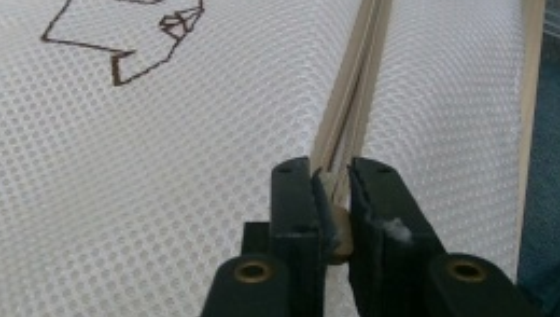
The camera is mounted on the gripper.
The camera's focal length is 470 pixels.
In the actual world, the point at (513, 117) is how far from the point at (451, 91)?
A: 0.121m
B: 0.078m
C: 0.051m
D: 0.033m
Answer: D
Please compute the straight-line distance between the point at (287, 238) and the point at (33, 231).
A: 0.035m
B: 0.066m
C: 0.122m
Answer: C
How much larger is the depth of the point at (543, 244) than that of the point at (451, 91)?
A: 0.113m
B: 0.073m
Answer: B
